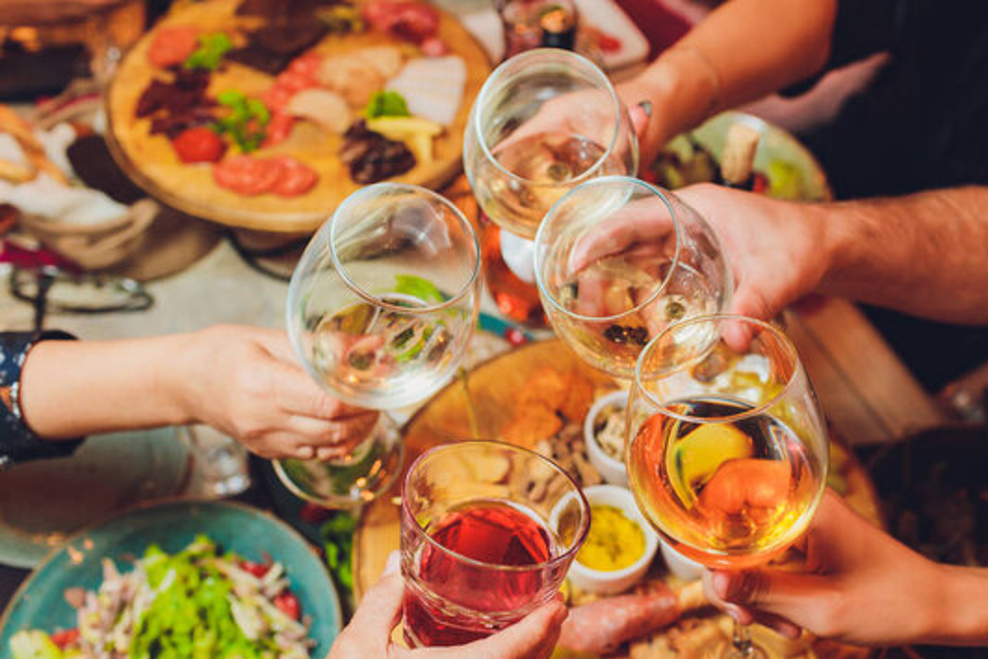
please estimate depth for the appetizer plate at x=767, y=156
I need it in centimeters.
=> The appetizer plate at x=767, y=156 sits about 91.3 centimeters away.
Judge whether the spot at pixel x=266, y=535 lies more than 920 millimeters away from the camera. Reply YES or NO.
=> NO
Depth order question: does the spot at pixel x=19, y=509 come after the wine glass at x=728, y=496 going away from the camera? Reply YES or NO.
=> YES
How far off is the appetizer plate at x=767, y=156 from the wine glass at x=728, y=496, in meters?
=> Roughly 0.498 meters.
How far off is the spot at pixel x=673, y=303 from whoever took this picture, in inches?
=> Maybe 20.8 inches.
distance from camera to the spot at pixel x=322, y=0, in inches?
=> Depth: 40.3 inches.
